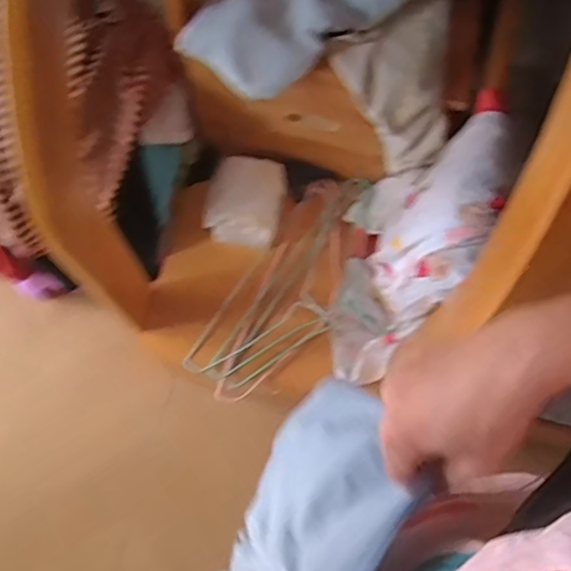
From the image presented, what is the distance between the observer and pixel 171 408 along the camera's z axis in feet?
3.938

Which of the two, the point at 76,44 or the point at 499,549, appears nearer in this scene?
the point at 499,549

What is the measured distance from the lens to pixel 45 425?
1284 millimetres

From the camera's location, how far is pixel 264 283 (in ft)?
3.241

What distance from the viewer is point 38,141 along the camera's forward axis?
509 mm

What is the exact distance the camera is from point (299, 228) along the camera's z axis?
3.317 ft

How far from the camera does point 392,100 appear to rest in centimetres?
78.1

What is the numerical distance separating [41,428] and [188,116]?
748mm

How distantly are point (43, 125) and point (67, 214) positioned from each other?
0.346 ft

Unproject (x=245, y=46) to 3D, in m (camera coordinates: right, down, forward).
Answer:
(-0.052, -0.310, 0.773)

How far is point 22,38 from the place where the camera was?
46.3 centimetres

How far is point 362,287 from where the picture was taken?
0.956m

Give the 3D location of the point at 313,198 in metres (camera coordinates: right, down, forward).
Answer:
(0.048, -0.151, 1.032)

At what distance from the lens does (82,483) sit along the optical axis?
1270 mm

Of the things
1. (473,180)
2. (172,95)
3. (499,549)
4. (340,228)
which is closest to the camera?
(499,549)

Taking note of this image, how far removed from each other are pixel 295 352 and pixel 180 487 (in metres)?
0.406

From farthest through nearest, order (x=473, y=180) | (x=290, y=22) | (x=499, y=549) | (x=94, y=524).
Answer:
(x=94, y=524) → (x=290, y=22) → (x=473, y=180) → (x=499, y=549)

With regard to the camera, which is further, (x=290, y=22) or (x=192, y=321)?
(x=192, y=321)

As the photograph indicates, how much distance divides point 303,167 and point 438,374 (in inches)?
30.75

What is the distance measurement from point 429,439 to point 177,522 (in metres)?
0.935

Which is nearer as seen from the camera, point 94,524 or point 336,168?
point 336,168

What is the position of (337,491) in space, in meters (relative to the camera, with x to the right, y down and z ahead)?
(0.039, 0.153, 0.442)

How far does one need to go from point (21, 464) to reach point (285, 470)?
92.5cm
